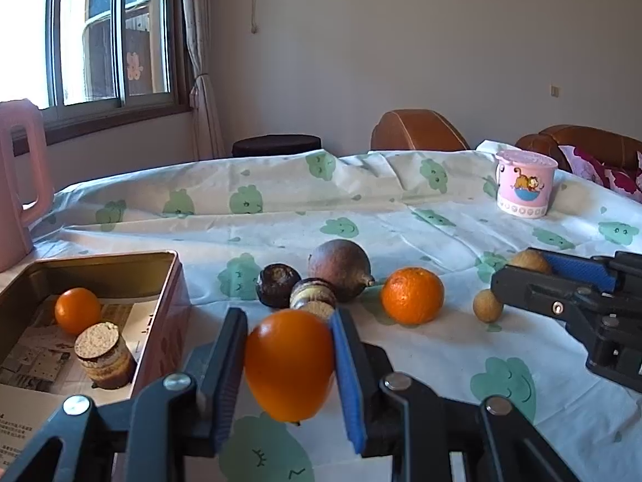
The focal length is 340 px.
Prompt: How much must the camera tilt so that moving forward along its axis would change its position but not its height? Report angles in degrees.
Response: 26 degrees

